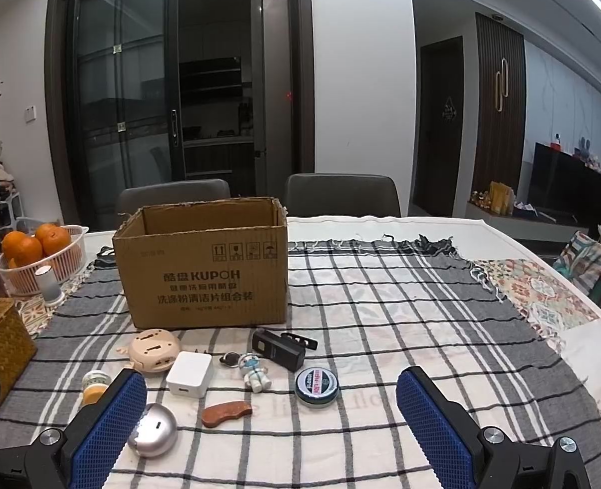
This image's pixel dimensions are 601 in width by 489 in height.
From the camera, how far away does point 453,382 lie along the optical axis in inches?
13.09

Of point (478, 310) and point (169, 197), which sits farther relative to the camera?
point (169, 197)

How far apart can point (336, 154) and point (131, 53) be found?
133.7 cm

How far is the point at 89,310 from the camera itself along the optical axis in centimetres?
44.4

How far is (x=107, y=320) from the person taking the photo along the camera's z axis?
42.3 centimetres

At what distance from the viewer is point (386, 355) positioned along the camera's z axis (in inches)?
15.07

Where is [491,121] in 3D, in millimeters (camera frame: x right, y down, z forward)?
(1832, -1213, 2366)

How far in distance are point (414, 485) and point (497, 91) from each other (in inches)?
123.26

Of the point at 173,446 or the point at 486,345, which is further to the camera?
the point at 486,345

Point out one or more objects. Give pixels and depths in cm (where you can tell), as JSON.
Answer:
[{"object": "cardboard box", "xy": [206, 268], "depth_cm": 37.7}, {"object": "worktop", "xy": [591, 363]}]

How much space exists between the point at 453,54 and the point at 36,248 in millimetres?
3673

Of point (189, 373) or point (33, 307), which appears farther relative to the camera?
point (33, 307)

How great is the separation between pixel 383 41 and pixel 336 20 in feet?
0.924

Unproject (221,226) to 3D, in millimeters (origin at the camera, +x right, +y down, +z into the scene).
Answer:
(-131, -31, 506)

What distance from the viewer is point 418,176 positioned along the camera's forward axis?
381.4 cm

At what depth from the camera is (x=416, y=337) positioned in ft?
1.361

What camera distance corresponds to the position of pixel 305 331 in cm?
42.7

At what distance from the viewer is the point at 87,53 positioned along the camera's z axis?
4.145 feet
